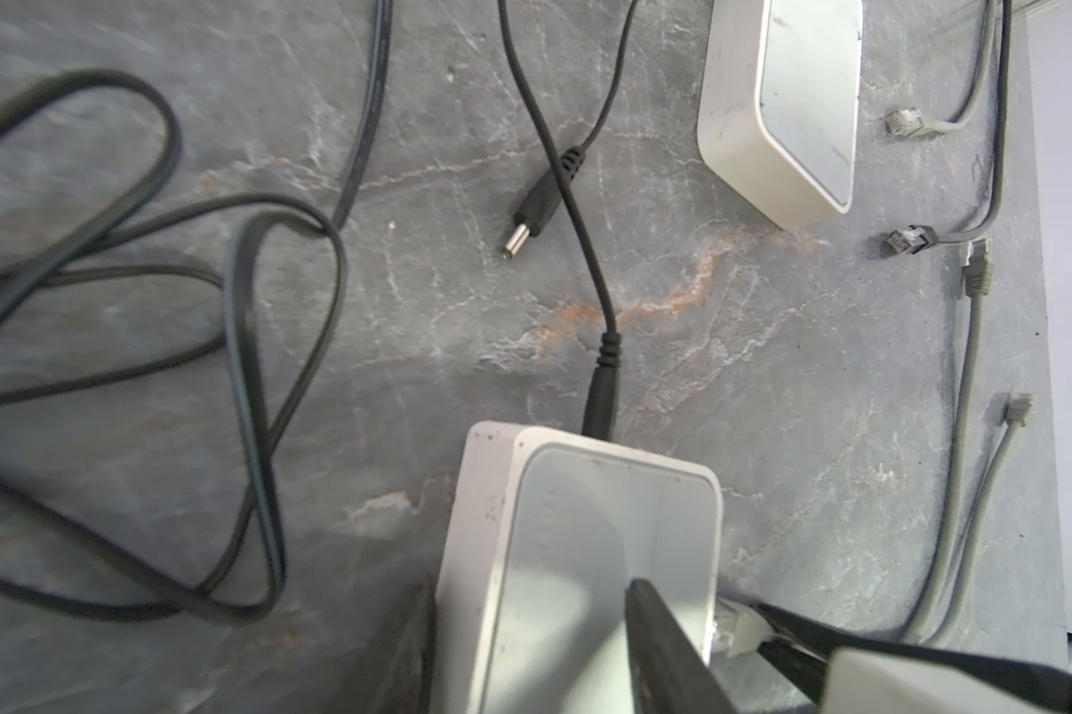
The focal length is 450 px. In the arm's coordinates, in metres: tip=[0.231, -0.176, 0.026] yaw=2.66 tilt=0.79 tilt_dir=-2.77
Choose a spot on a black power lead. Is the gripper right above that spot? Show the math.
Black power lead: pixel (12, 283)
Where the gripper would land: (515, 615)
Gap right in the picture ~ -0.079 m
Gap up in the picture ~ 0.058 m
Picture right, in the arm's axes = (cos(yaw), sin(yaw)) = (cos(2.66), sin(2.66)) = (-0.886, 0.463)
Picture up, in the arm's axes = (-sin(yaw), cos(yaw)) = (-0.463, -0.886)
Move = gap right * picture right + gap up * picture up = -0.079 * (-0.886, 0.463) + 0.058 * (-0.463, -0.886) = (0.043, -0.088) m
New position = tip + move = (0.231, -0.176) + (0.043, -0.088) = (0.274, -0.264) m
Length of the move = sqrt(0.043**2 + (-0.088)**2) = 0.098 m
Lined up (within 0.02 m)? 0.098 >= 0.02, so no
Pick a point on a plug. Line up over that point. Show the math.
Plug: pixel (540, 203)
Where the gripper would land: (515, 615)
Gap right in the picture ~ 0.013 m
Gap up in the picture ~ 0.089 m
Picture right, in the arm's axes = (cos(yaw), sin(yaw)) = (cos(2.66), sin(2.66)) = (-0.886, 0.463)
Picture up, in the arm's axes = (-sin(yaw), cos(yaw)) = (-0.463, -0.886)
Move = gap right * picture right + gap up * picture up = 0.013 * (-0.886, 0.463) + 0.089 * (-0.463, -0.886) = (-0.053, -0.073) m
New position = tip + move = (0.231, -0.176) + (-0.053, -0.073) = (0.178, -0.249) m
Length of the move = sqrt((-0.053)**2 + (-0.073)**2) = 0.090 m
Lined up to begin with (within 0.02 m)? 0.090 >= 0.02, so no
